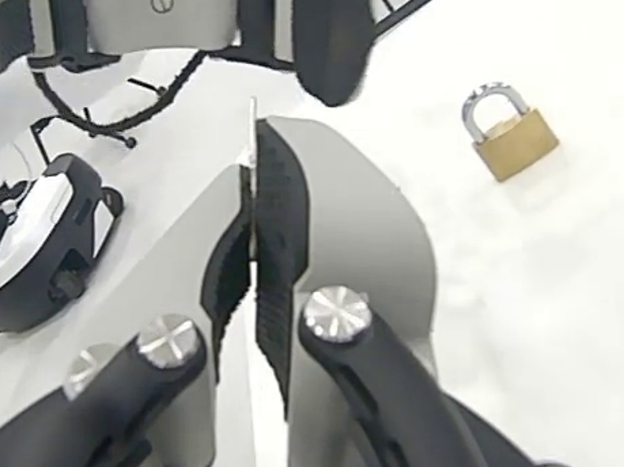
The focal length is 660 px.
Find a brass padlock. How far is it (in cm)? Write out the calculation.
Position in the image: (510, 147)
Edge pixels: (475, 146), (531, 108)
Apparent size = √((531 - 475)² + (146 - 108)²) = 68 px
Actual size ≈ 4.0 cm
Depth = focal length · actual size / apparent size = 660 · 4.0 / 68 = 38.8 cm
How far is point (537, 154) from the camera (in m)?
0.403
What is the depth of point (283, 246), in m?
0.105
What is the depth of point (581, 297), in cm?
31.7
